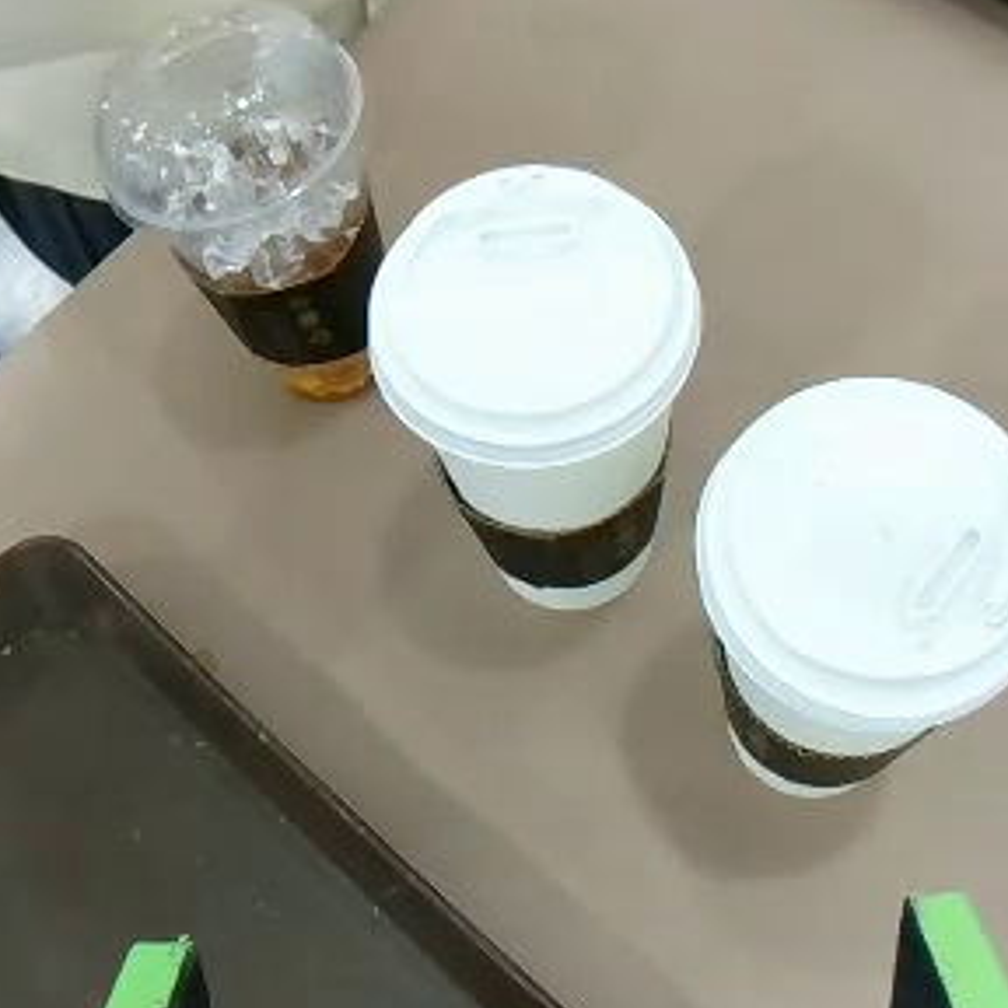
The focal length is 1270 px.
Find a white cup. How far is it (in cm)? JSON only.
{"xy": [540, 295], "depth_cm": 32.7}
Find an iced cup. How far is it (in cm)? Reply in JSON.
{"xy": [236, 113], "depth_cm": 38.1}
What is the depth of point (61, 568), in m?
0.496
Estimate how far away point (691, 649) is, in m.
0.452
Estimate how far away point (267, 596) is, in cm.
49.6
